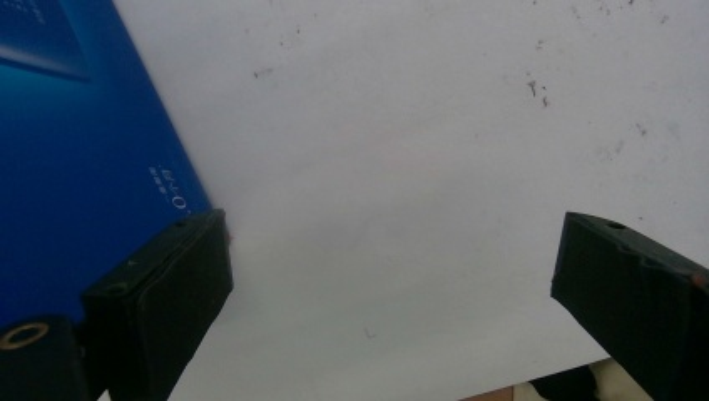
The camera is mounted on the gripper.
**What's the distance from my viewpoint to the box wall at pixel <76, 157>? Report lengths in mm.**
132 millimetres

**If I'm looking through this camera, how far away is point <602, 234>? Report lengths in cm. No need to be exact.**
8 centimetres

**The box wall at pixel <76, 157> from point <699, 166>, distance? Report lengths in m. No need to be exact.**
0.29 metres

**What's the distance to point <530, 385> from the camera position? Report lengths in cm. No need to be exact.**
22 centimetres

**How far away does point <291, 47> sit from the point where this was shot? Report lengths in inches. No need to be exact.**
8 inches

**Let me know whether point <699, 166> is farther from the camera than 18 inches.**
No

